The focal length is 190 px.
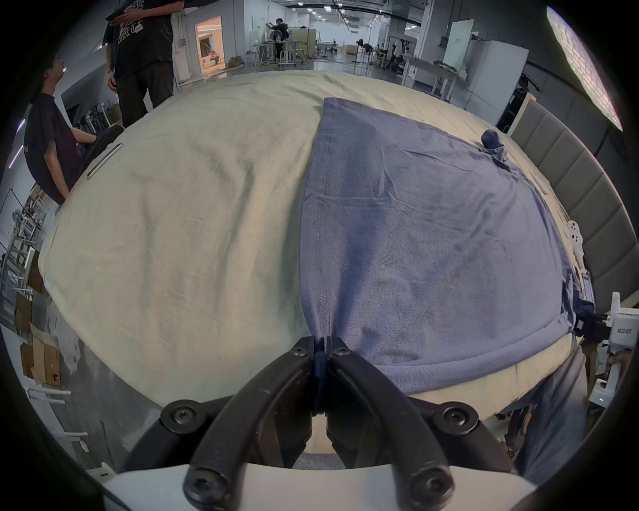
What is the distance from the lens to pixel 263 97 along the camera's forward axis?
34.7cm

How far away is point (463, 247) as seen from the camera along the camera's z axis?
181mm

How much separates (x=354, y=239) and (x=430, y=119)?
478mm

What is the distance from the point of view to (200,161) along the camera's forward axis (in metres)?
0.216

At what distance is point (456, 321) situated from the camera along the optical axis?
151 millimetres

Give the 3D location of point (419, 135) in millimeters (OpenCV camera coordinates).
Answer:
(197, -240, 292)

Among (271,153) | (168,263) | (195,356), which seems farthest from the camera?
(271,153)

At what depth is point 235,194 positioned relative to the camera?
18.8cm

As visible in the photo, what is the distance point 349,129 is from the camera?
0.864ft

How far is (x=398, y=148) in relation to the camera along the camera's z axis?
24.9cm

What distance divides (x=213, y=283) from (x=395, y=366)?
0.558 ft

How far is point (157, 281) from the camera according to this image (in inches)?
5.50

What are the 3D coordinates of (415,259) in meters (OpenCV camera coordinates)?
(0.094, 0.003, 0.172)

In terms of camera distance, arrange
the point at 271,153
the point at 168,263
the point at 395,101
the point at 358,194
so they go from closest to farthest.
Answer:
the point at 168,263, the point at 358,194, the point at 271,153, the point at 395,101

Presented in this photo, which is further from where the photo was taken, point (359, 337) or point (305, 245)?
point (305, 245)

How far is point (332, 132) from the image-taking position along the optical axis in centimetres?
25.5

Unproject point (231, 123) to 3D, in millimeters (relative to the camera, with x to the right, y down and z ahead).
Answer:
(-165, -247, 272)

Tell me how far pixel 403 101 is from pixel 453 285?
576mm

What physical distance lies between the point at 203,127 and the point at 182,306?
1.139 feet

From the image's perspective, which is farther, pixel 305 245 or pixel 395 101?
pixel 395 101

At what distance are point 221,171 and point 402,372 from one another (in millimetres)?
292

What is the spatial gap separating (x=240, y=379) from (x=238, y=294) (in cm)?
7.1
